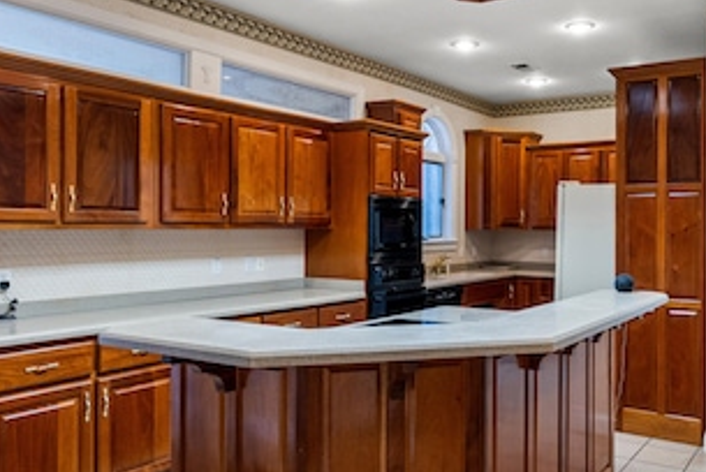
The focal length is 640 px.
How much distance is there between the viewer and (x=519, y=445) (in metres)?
2.31

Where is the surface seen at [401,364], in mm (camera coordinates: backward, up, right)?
(-2038, -408, 169)

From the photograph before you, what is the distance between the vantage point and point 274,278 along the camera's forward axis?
4943 millimetres

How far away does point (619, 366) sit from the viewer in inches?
165

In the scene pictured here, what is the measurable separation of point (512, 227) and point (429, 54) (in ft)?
7.77

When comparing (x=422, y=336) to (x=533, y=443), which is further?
(x=533, y=443)

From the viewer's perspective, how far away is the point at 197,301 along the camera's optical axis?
14.1 feet

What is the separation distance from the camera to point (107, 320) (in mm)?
3525

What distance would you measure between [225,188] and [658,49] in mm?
3577

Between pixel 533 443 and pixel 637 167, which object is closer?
pixel 533 443

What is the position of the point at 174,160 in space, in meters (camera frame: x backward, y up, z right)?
(-3.97, 0.44, -1.00)

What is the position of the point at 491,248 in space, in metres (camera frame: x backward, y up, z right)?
(-7.27, -0.15, 1.65)

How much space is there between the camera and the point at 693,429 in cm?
392

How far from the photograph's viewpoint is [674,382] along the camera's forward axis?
13.1 ft

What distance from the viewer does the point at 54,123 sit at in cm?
346

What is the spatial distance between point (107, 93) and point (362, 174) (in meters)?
1.77

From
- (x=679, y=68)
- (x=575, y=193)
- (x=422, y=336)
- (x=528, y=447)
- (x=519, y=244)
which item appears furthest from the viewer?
(x=519, y=244)

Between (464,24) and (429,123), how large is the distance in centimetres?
212

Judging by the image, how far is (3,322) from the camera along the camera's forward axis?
344 centimetres

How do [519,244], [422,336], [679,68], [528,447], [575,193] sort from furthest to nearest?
[519,244] > [575,193] > [679,68] > [528,447] > [422,336]

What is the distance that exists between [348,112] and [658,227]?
8.94 feet

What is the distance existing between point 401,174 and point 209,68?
5.28 feet

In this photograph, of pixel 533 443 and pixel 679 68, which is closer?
pixel 533 443
